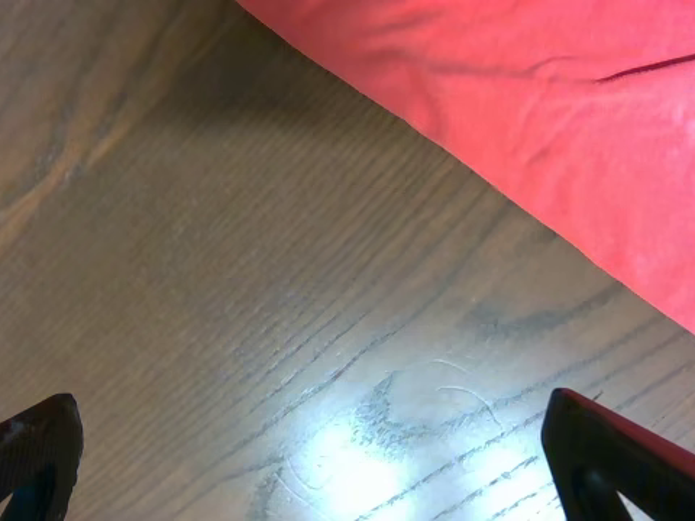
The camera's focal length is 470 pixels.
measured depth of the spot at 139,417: 241mm.
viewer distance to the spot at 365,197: 228mm.
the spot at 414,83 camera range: 220mm.
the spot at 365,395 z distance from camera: 238mm.
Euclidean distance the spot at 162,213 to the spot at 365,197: 101mm.
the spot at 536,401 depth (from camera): 237mm.
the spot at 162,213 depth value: 229mm.
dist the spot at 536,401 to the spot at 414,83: 164mm.
